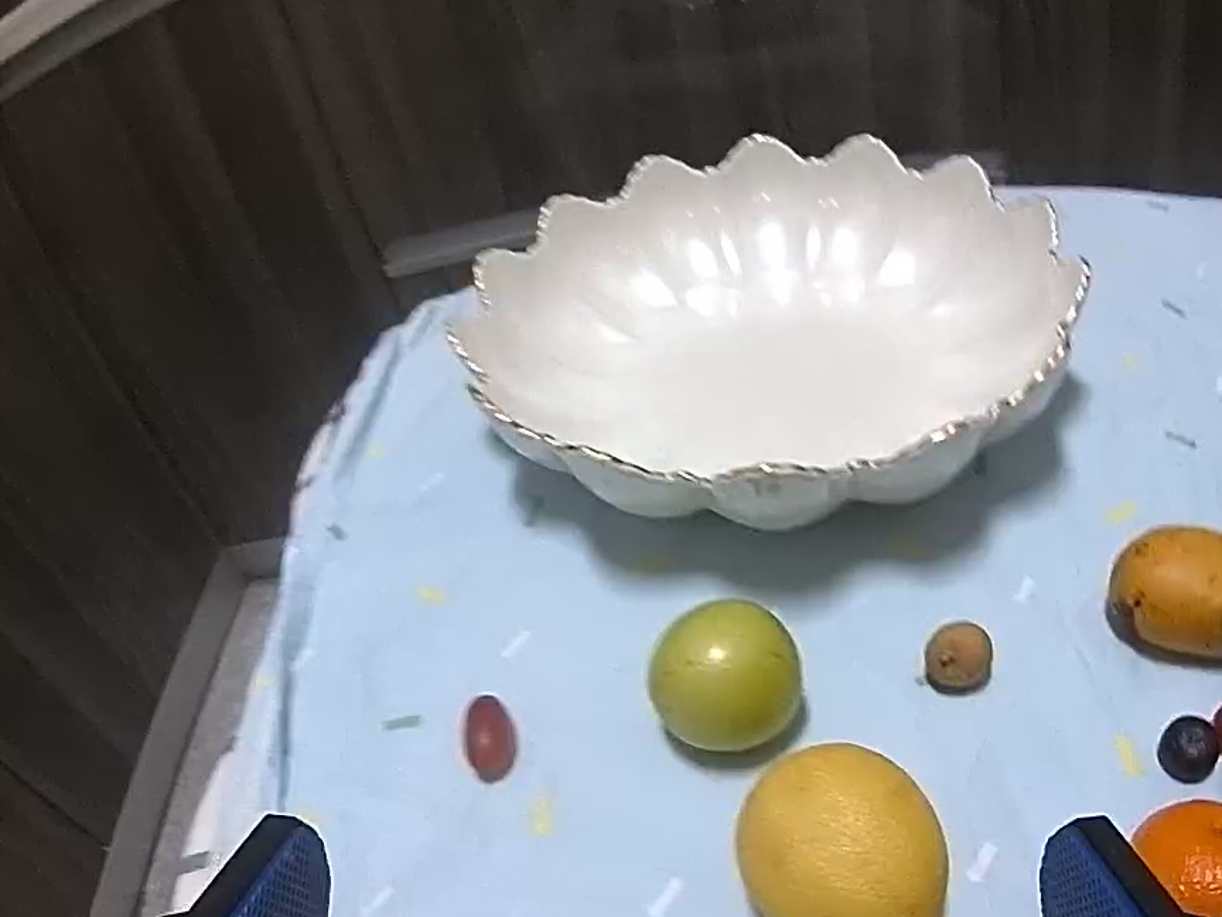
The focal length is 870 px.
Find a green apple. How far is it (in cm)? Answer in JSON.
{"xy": [724, 677], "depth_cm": 25.9}
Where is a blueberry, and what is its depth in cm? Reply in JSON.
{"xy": [1188, 746], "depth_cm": 23.9}
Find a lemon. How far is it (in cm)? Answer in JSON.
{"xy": [843, 849], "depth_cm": 20.3}
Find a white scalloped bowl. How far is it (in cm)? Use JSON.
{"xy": [774, 336], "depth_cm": 43.7}
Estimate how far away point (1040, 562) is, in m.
0.313
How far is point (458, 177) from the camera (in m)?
0.699
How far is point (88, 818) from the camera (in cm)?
73.6
